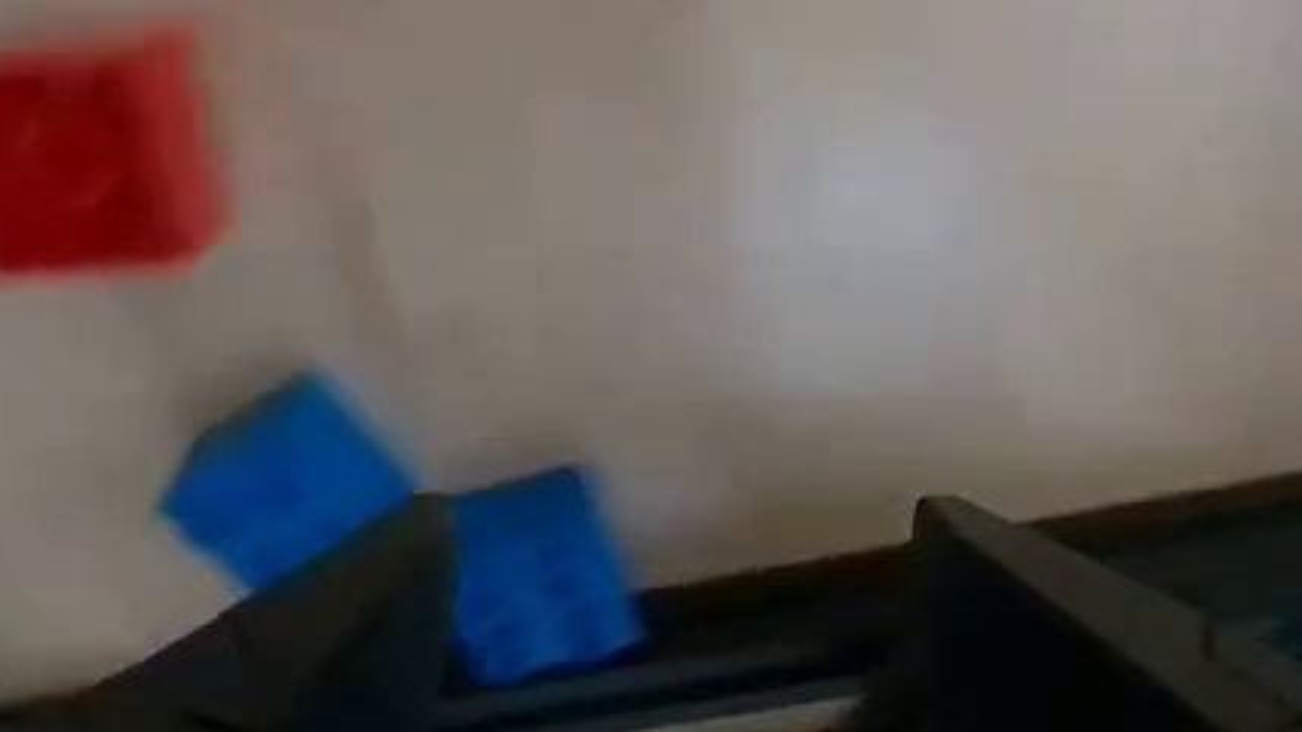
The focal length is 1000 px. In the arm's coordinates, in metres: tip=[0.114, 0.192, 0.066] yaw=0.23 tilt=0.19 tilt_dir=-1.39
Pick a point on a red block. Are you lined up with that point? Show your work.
Red block: at (68, 151)
Spot straight below the gripper: (658, 254)
Offset right in the picture ≈ -0.083 m
Offset up in the picture ≈ 0.027 m
Picture right, in the arm's axes = (cos(yaw), sin(yaw)) = (cos(0.23), sin(0.23)) = (0.974, 0.228)
Picture up, in the arm's axes = (-sin(yaw), cos(yaw)) = (-0.228, 0.974)
Move = offset right × picture right + offset up × picture up = -0.083 × (0.974, 0.228) + 0.027 × (-0.228, 0.974) = (-0.087, 0.007) m
New position = tip + move = (0.114, 0.192) + (-0.087, 0.007) = (0.027, 0.199) m
Distance to move = √((-0.087)² + 0.007²) = 0.087 m
Lined up (within 0.02 m)? 0.087 ≥ 0.02, so no
